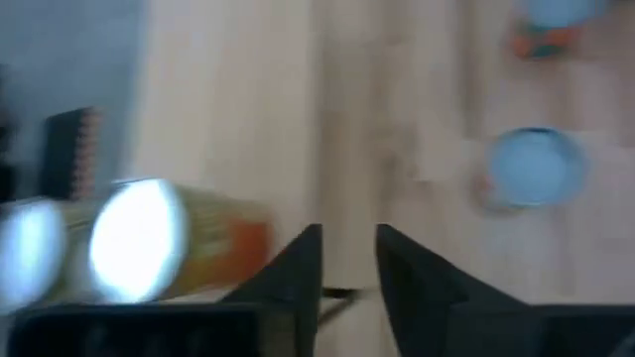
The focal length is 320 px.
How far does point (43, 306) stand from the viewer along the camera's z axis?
19.0 cm

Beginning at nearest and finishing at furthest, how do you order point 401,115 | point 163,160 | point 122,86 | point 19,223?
point 19,223
point 163,160
point 401,115
point 122,86

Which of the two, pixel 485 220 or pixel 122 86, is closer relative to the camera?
pixel 485 220

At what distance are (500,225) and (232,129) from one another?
0.274 meters

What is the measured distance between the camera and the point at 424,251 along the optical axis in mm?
83

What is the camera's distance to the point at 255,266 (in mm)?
231

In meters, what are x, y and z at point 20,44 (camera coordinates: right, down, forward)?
(-2.013, -0.924, 2.140)

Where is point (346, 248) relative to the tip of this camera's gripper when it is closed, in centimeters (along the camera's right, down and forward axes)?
(2.1, 5.8, 26.1)

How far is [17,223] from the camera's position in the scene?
202mm

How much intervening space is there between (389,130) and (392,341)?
0.232m

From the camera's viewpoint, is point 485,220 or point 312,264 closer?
point 312,264

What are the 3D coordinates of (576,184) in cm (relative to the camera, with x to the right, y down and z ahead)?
(19.4, 0.3, 24.0)

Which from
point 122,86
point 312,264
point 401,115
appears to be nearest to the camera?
point 312,264

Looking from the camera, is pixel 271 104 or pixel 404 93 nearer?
pixel 271 104

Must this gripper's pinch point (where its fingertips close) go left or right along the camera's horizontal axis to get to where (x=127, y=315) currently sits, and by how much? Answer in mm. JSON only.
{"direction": "left", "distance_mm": 31}

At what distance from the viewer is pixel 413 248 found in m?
0.084

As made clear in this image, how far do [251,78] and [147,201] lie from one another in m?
0.148

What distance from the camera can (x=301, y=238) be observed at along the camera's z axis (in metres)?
0.091

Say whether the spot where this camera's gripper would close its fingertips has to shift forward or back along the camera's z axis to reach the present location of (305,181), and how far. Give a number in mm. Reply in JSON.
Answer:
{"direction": "forward", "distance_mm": 131}

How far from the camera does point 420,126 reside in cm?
36.5

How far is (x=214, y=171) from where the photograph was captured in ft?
0.887

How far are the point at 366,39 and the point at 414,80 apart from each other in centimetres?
8.6

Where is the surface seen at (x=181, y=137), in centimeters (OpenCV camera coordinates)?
(-12.6, -4.0, 29.0)

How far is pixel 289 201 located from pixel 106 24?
2246mm

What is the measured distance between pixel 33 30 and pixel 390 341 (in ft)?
9.539

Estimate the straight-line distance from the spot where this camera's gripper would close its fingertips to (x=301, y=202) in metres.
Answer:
0.132

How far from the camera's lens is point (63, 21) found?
2015mm
